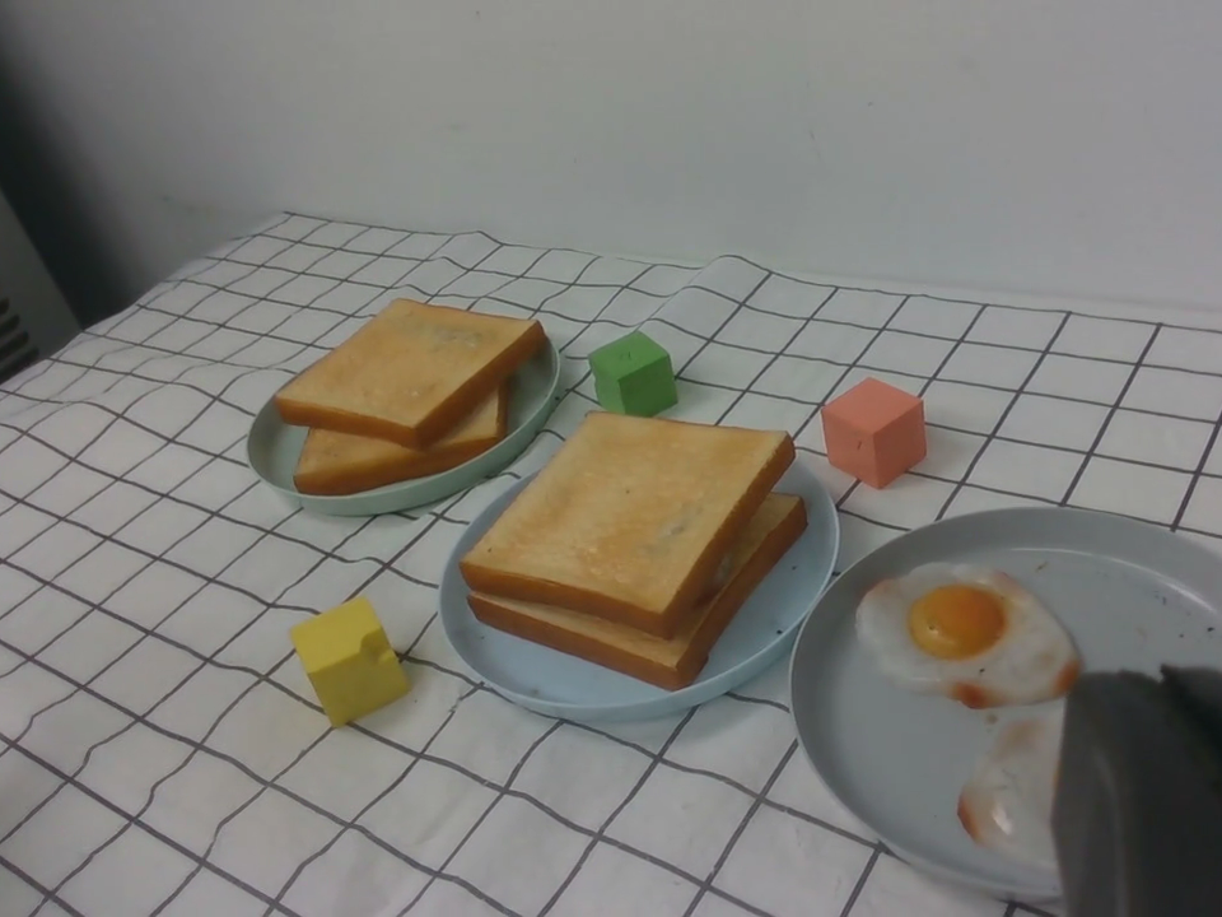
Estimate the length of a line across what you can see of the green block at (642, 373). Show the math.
Real size ≈ 4.3 cm
Endpoints: (596, 385), (670, 366)
Size in pixels = √((670 - 596)² + (385 - 366)²) = 76 px
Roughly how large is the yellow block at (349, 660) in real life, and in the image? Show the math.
Real size ≈ 4.8 cm
Endpoints: (327, 612), (373, 710)
Size in pixels = √((373 - 327)² + (710 - 612)²) = 108 px
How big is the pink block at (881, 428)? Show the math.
Real size ≈ 5.6 cm
Endpoints: (830, 462), (921, 402)
Size in pixels = √((921 - 830)² + (462 - 402)²) = 109 px
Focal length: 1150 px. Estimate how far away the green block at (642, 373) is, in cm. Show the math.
Distance = focal length · real size / size in pixels = 1150 · 4.3 / 76 = 65.1 cm
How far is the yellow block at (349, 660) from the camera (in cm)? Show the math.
Distance = focal length · real size / size in pixels = 1150 · 4.8 / 108 = 51.1 cm
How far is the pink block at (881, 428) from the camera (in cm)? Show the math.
Distance = focal length · real size / size in pixels = 1150 · 5.6 / 109 = 59.1 cm
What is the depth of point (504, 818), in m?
0.453
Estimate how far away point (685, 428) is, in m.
0.554
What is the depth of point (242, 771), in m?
0.501
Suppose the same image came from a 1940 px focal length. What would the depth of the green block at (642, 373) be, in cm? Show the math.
Distance = focal length · real size / size in pixels = 1940 · 4.3 / 76 = 109.8 cm
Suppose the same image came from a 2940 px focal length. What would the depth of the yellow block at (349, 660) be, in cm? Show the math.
Distance = focal length · real size / size in pixels = 2940 · 4.8 / 108 = 130.7 cm
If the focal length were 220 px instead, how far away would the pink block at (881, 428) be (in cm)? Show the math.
Distance = focal length · real size / size in pixels = 220 · 5.6 / 109 = 11.3 cm
